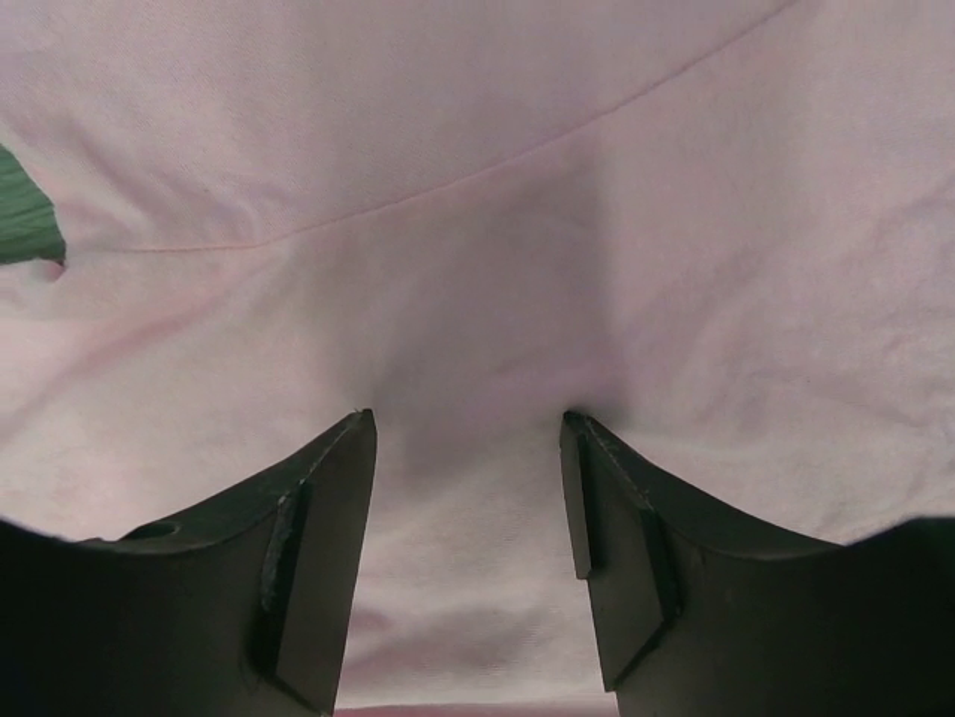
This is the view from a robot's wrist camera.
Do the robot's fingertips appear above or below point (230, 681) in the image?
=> Above.
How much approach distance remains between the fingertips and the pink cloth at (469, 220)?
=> 1.2 in.
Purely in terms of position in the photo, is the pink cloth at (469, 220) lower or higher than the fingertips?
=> Higher.
